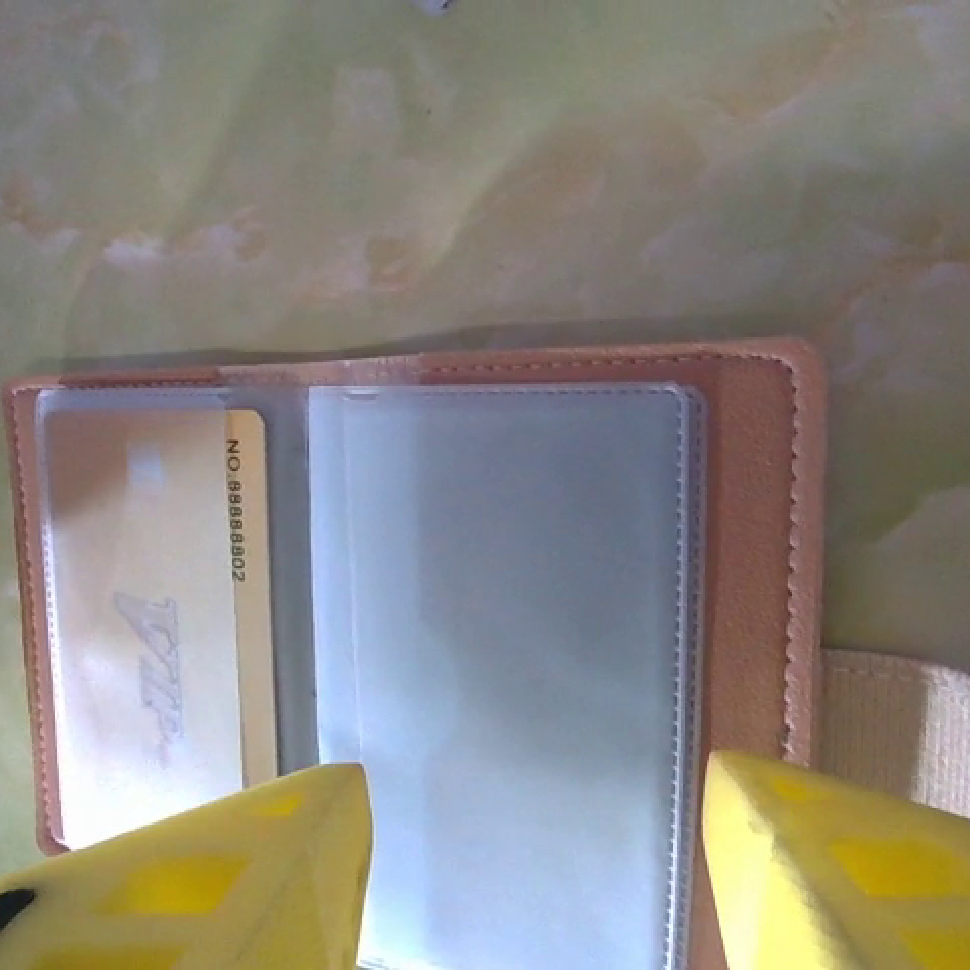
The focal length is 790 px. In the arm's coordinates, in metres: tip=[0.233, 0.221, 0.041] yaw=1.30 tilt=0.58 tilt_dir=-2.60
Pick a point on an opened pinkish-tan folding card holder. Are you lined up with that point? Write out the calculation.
Opened pinkish-tan folding card holder: at (756, 526)
Going straight down, the gripper lands at: (615, 718)
Gap right in the image: about 0.021 m
Gap up in the image: about 0.029 m
Image right, in the arm's axes = (cos(yaw), sin(yaw)) = (cos(1.30), sin(1.30)) = (0.267, 0.964)
Image up, in the arm's axes = (-sin(yaw), cos(yaw)) = (-0.964, 0.267)
Move = gap right * image right + gap up * image up = 0.021 * (0.267, 0.964) + 0.029 * (-0.964, 0.267) = (-0.022, 0.028) m
Target = tip + move = (0.233, 0.221) + (-0.022, 0.028) = (0.211, 0.249) m
Length of the move = sqrt((-0.022)^2 + 0.028^2) = 0.036 m
Lined up (within 0.02 m)? 0.036 >= 0.02, so no
